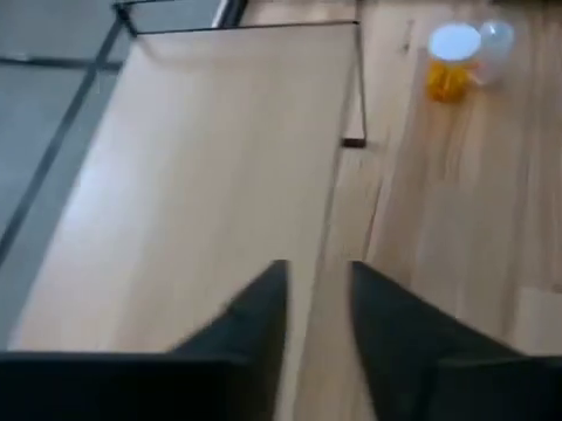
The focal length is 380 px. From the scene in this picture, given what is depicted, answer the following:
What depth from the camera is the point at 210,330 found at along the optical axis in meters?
0.066

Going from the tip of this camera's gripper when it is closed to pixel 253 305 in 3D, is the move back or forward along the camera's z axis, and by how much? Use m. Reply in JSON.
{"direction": "back", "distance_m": 0.034}

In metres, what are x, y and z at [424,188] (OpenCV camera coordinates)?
(0.148, -0.022, 0.387)

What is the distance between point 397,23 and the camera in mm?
475

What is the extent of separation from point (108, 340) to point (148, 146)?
0.148 m

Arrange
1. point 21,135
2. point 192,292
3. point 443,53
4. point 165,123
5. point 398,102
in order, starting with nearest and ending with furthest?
1. point 192,292
2. point 165,123
3. point 443,53
4. point 398,102
5. point 21,135

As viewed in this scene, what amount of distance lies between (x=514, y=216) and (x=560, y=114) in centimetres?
12.4

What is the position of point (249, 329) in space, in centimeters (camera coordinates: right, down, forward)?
(-0.5, 2.1, 6.6)

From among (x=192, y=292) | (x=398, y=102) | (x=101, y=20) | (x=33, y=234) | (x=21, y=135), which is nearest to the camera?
(x=192, y=292)

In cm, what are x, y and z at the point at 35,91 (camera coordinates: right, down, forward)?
(-115.5, -56.0, 179.8)

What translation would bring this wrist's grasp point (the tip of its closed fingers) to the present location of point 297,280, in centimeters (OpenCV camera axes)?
(-0.2, 2.3, 12.3)

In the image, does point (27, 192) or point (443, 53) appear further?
point (27, 192)

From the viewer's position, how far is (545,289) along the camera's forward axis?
32.4 centimetres

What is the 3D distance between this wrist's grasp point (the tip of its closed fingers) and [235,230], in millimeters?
154

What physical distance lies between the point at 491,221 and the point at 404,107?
0.159 metres

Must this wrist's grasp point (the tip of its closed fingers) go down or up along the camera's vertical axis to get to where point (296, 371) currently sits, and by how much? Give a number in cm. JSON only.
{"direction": "down", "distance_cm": 7.2}

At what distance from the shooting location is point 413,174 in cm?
39.6

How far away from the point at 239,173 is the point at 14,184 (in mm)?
1691

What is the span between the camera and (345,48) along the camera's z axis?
28.5 centimetres

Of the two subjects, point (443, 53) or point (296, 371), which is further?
point (443, 53)

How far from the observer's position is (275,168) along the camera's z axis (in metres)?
0.267

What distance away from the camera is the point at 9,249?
1445 millimetres

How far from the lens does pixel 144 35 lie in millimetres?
354

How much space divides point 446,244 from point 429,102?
167 millimetres

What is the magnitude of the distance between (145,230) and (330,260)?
189mm

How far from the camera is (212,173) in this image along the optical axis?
0.280 m
